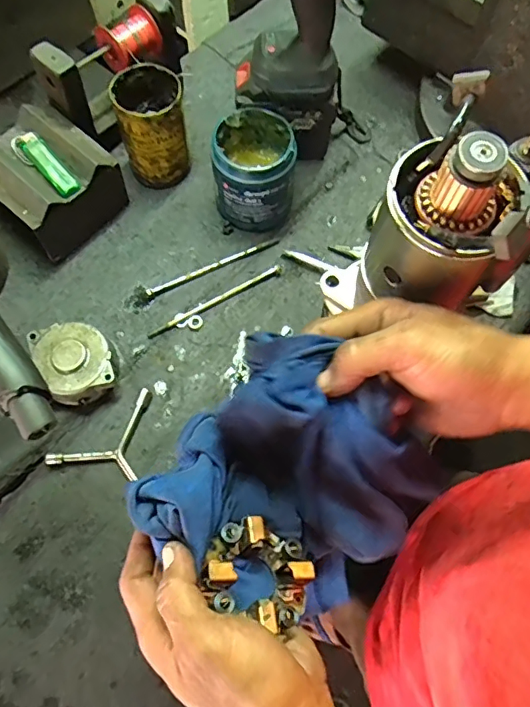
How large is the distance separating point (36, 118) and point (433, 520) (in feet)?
1.97

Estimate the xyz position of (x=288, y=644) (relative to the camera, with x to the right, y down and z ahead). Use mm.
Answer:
(14, 170, 299)

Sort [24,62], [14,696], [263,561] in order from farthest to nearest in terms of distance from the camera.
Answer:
[24,62], [14,696], [263,561]

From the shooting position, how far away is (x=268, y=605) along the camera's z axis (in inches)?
11.61

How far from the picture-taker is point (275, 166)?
534 millimetres

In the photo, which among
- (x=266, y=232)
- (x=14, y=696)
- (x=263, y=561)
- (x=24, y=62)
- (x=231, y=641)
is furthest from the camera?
(x=24, y=62)

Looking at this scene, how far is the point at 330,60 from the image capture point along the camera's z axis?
56.5cm

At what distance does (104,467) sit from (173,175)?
358 mm

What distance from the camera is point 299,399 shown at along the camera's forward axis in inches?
11.67

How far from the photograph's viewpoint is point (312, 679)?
0.921ft

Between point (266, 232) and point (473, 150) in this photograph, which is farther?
point (266, 232)

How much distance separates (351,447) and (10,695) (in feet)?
1.30

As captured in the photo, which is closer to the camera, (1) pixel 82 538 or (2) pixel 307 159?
(1) pixel 82 538

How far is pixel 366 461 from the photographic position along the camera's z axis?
319 millimetres

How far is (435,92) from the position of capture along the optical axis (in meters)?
0.66

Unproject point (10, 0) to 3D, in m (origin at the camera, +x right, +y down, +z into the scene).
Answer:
(-0.997, -1.382, 2.001)

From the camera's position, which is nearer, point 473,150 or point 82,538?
point 473,150

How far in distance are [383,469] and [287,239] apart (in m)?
0.37

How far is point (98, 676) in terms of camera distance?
464 mm

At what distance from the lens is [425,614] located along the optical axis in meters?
0.41

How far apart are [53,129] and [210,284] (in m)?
0.23

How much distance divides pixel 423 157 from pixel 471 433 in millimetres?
168

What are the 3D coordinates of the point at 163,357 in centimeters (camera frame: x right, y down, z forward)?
(-11.1, 0.5, 56.0)
